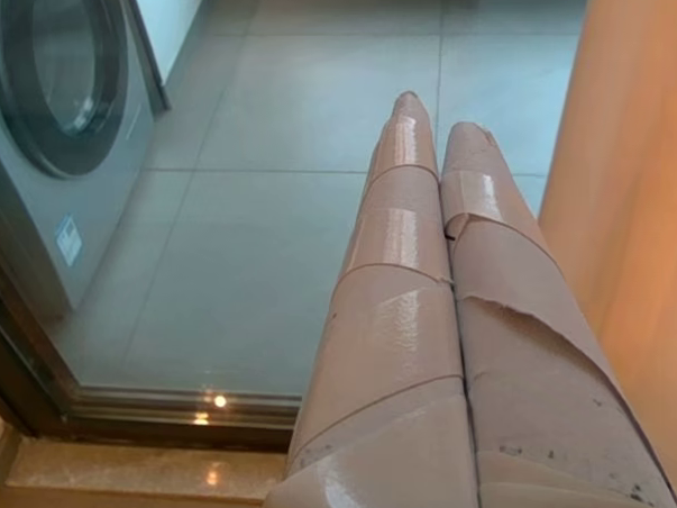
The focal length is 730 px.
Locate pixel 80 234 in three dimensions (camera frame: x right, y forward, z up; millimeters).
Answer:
(-333, 971, 25)

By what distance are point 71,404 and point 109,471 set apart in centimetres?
13.2

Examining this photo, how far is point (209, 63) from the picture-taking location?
2.413 feet

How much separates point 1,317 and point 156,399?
296 millimetres

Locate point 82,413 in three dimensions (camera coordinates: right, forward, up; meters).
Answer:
(-0.428, 1.271, -0.268)

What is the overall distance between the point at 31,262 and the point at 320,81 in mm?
536

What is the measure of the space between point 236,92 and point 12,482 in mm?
889

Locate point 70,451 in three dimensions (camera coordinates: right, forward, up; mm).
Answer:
(-461, 1308, -341)

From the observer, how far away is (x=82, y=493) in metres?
1.26

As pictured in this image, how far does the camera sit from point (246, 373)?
3.786 ft

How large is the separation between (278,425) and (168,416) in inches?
7.42

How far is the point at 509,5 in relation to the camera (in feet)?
1.98

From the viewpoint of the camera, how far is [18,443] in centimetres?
133.3

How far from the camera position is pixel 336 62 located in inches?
27.15

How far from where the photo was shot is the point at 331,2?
63.6 cm

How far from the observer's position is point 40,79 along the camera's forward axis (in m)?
0.80

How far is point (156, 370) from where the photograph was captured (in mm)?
1184
